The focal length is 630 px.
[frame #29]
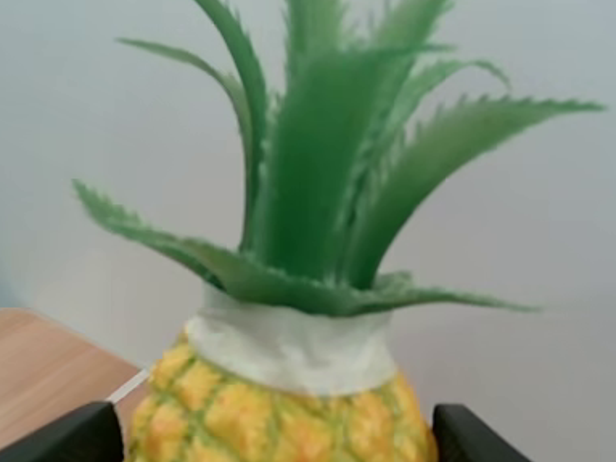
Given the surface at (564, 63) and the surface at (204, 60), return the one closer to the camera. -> the surface at (564, 63)
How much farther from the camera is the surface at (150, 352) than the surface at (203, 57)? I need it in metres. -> about 0.196 m
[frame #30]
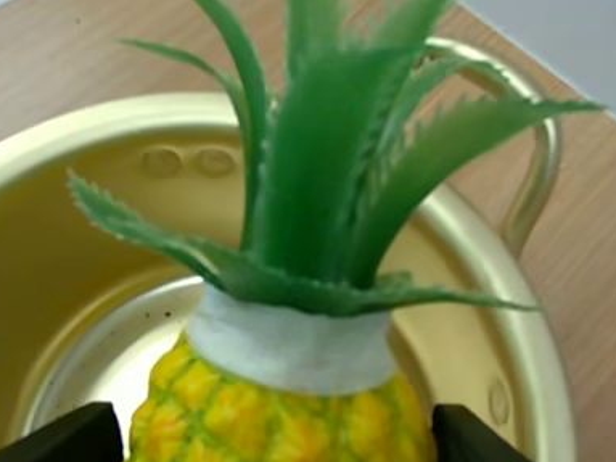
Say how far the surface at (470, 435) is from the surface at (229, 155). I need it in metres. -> about 0.103 m
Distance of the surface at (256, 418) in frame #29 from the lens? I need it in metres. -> about 0.093 m
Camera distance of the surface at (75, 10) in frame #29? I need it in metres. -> about 0.494 m
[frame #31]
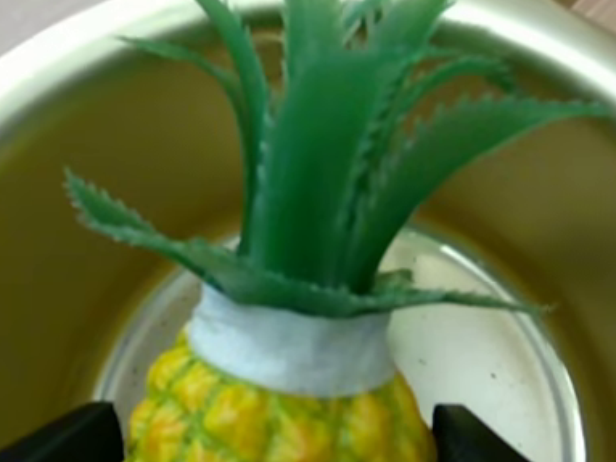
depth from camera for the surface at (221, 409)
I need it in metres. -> about 0.090 m
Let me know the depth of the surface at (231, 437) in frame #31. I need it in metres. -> about 0.087 m
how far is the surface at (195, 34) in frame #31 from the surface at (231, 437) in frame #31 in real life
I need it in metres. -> about 0.075 m
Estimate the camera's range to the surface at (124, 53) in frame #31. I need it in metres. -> about 0.122 m
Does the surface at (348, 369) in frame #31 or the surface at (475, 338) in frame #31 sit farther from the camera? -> the surface at (475, 338) in frame #31
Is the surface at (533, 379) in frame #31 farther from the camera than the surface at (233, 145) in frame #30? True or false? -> false
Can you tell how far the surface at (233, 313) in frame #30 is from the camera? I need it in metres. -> about 0.097 m
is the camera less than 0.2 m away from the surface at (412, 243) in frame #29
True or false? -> false
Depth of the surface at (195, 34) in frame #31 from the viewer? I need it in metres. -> about 0.121 m
